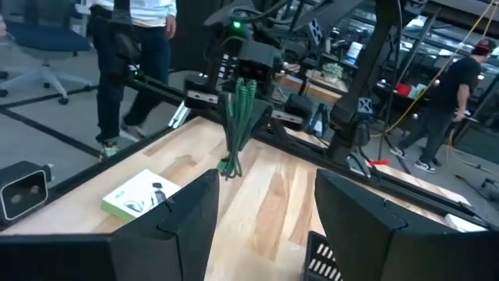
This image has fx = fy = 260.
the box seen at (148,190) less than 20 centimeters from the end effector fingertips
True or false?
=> false
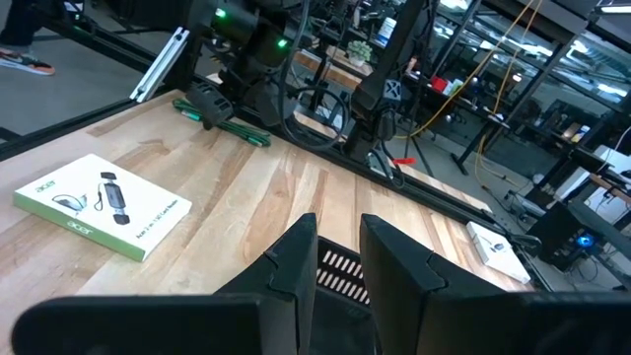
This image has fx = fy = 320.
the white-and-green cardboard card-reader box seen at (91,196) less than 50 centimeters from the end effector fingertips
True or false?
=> true
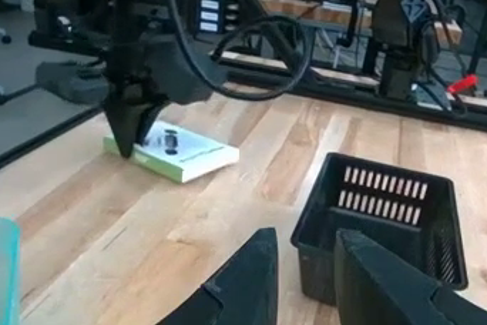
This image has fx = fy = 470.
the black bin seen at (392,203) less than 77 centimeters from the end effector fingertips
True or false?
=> true
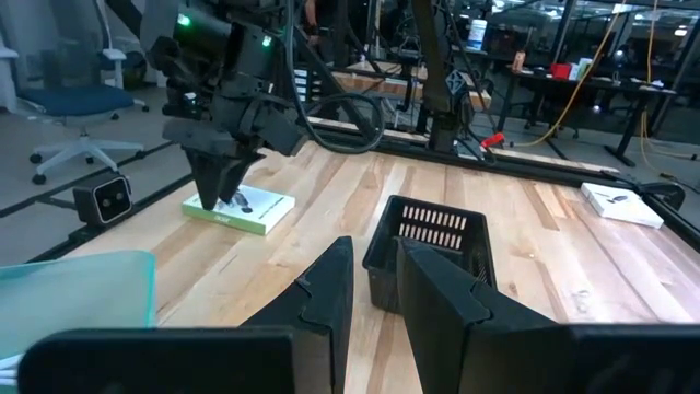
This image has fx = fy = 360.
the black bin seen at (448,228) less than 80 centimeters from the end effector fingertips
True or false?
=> true
